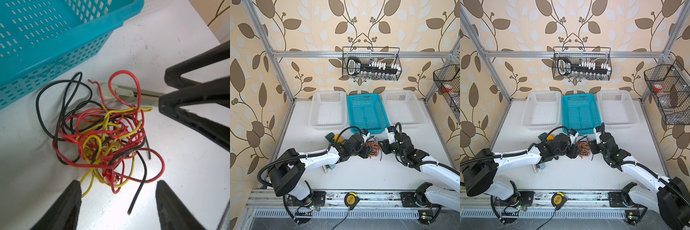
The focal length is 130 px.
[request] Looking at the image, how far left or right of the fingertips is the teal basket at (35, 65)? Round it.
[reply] left by 6 centimeters
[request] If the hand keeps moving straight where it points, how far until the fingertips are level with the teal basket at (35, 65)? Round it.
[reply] 4 centimeters
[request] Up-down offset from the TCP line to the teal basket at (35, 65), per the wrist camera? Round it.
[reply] up by 8 centimeters
